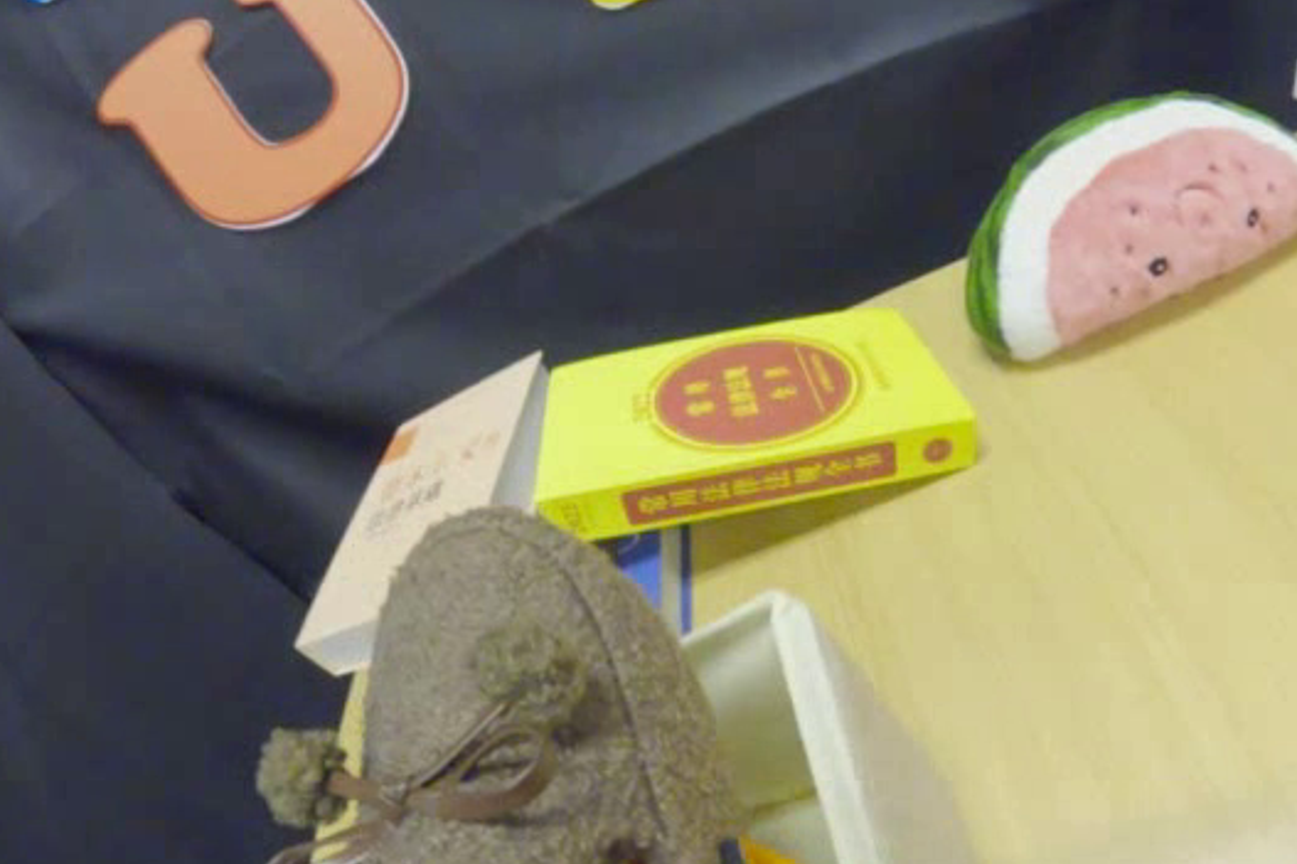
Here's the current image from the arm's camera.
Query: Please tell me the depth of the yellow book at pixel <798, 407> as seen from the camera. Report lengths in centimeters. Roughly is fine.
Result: Its depth is about 48 centimeters.
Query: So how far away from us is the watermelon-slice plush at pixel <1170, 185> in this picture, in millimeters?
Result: Maybe 430 millimeters.
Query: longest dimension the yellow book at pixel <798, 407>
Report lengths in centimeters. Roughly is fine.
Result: 26 centimeters or so.
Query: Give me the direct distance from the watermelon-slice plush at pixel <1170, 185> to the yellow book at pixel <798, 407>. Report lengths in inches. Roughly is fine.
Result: My estimate is 12 inches.
